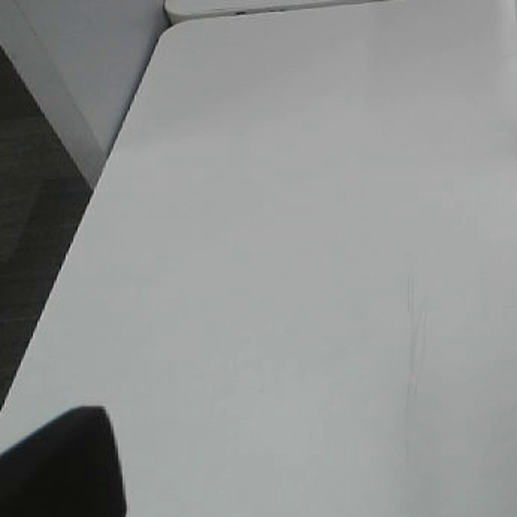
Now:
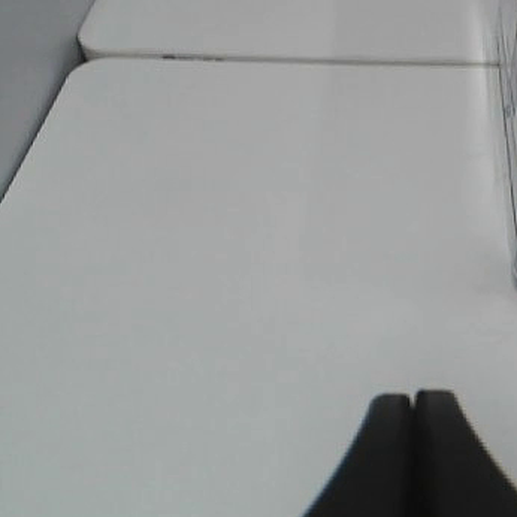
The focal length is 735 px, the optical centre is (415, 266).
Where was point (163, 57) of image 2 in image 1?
[236, 13]
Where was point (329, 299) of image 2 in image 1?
[389, 176]
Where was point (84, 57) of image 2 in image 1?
[170, 22]
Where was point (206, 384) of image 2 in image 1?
[295, 244]
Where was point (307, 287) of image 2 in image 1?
[369, 169]
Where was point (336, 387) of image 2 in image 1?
[400, 236]
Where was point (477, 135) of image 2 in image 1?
[508, 40]
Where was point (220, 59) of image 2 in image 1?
[283, 9]
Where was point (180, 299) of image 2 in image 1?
[268, 187]
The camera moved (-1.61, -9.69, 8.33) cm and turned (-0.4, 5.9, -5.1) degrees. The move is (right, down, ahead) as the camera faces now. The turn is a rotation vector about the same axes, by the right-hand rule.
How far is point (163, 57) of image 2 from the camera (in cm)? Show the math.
Match in image 1: (236, 13)
Lens distortion: small
Corrected for the turn = (236, 13) rotated by (0.4, -5.9, 5.1) degrees = (178, -19)
Parallax in y = -19 - 57 = -76 px
Pixels from centre = -19 - 266 = -285 px
Depth = (focal length * move down - pixels from centre * move ahead) / parallax = (735 * (-9.69) - (-285) * 8.33) / (-76) = (-7122.15 - (-2374.05)) / (-76) = -4748.1 / (-76) = 62.5 cm
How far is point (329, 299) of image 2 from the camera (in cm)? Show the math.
Match in image 1: (389, 176)
Lens distortion: small
Corrected for the turn = (389, 176) rotated by (0.4, -5.9, 5.1) degrees = (321, 165)
Parallax in y = 165 - 299 = -134 px
Pixels from centre = 165 - 266 = -101 px
Depth = (focal length * move down - pixels from centre * move ahead) / parallax = (735 * (-9.69) - (-101) * 8.33) / (-134) = (-7122.15 - (-841.33)) / (-134) = -6280.82 / (-134) = 46.9 cm
